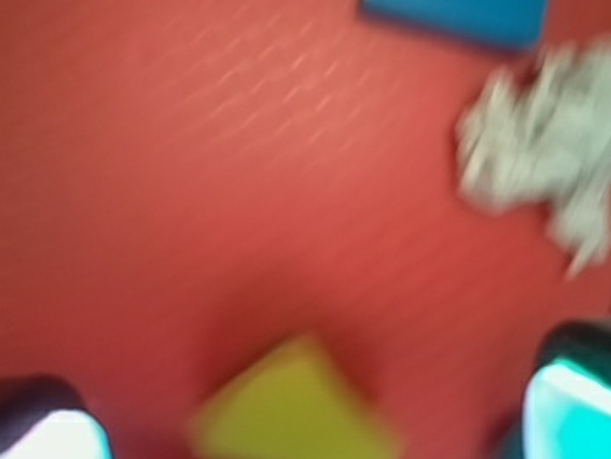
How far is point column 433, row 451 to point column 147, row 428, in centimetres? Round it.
about 11 centimetres
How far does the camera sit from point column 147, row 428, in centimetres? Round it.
about 21 centimetres
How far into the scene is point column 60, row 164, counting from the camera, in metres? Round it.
about 0.20 metres
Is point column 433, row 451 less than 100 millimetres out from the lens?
nope
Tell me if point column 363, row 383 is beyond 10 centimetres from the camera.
yep
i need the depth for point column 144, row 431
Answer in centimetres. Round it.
about 21 centimetres
